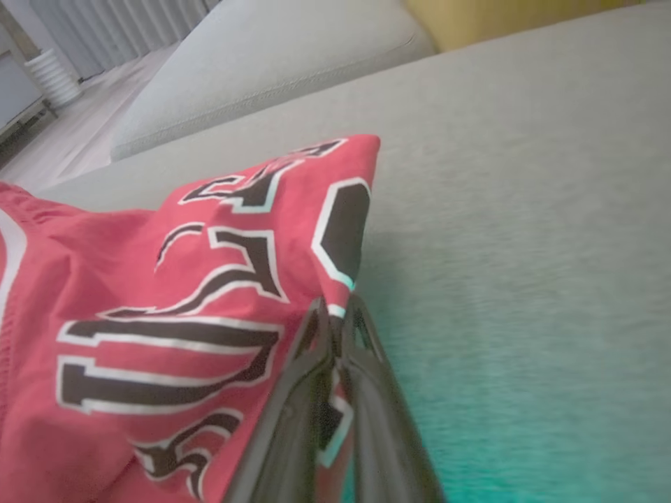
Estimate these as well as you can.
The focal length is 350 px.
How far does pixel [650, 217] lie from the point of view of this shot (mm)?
134 mm
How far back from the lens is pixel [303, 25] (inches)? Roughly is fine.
23 in
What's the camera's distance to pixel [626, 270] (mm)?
123 mm
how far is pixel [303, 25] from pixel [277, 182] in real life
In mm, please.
580 mm
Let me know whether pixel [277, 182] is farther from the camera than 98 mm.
yes
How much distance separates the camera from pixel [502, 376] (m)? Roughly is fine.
0.11 m
